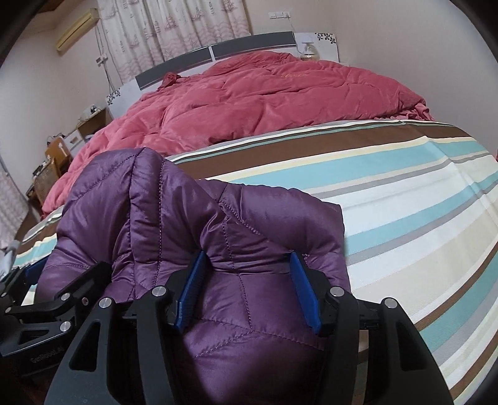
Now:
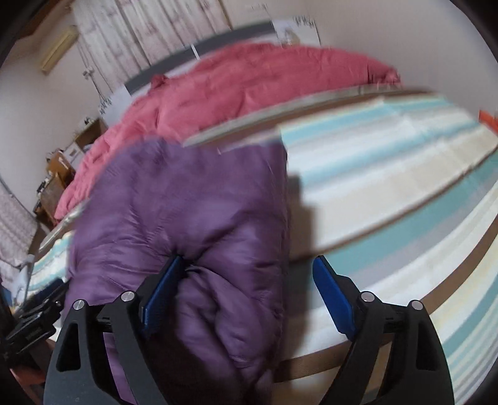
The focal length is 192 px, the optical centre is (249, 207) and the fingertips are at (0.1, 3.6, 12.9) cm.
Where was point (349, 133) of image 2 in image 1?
[398, 177]
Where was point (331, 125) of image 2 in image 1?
[377, 160]
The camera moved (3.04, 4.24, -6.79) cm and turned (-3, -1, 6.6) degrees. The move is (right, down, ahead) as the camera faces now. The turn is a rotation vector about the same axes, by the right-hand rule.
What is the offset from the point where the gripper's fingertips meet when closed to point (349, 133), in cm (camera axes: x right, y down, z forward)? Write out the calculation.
Match in image 1: (398, 177)
Lens distortion: too large to triangulate
Depth by eye ≈ 23.2 cm
Right of the camera ≈ 14.3 cm
Down from the camera ≈ -10.6 cm
Offset = (right, down, depth) - fingertips = (14.3, -10.6, 23.2) - (0.1, 3.6, 12.9) = (14.2, -14.2, 10.3) cm
If I closed now, would that point be between the fingertips? no
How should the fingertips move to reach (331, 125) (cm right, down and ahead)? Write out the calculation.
Match in image 1: (377, 160)
Lens distortion: too large to triangulate
Depth by eye ≈ 25.6 cm
Right of the camera ≈ 12.8 cm
Down from the camera ≈ -12.8 cm
Offset = (right, down, depth) - fingertips = (12.8, -12.8, 25.6) - (0.1, 3.6, 12.9) = (12.7, -16.4, 12.7) cm
If I closed now, would that point be between the fingertips? no
